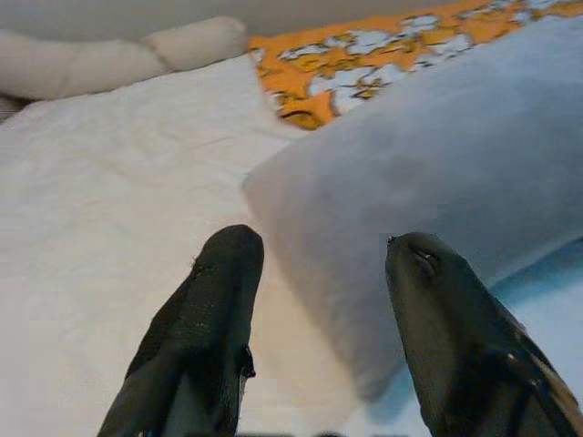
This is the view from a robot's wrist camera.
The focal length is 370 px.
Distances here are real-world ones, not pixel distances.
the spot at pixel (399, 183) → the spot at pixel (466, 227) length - 1.9 inches
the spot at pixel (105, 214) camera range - 20.9 inches
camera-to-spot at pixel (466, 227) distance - 8.9 inches
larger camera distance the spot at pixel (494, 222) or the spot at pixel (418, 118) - the spot at pixel (418, 118)
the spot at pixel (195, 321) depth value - 2.5 inches
